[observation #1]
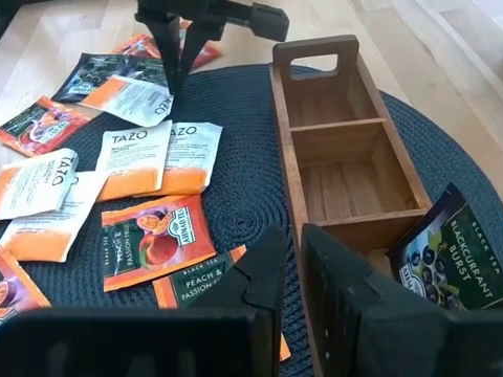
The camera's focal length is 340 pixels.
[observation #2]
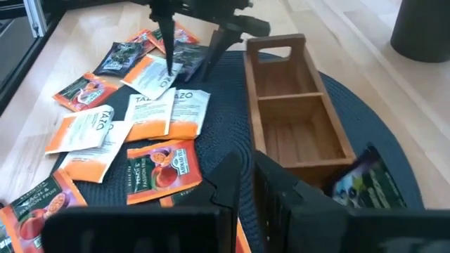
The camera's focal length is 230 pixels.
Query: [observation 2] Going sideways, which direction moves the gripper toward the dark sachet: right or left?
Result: left
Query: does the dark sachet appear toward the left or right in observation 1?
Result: right
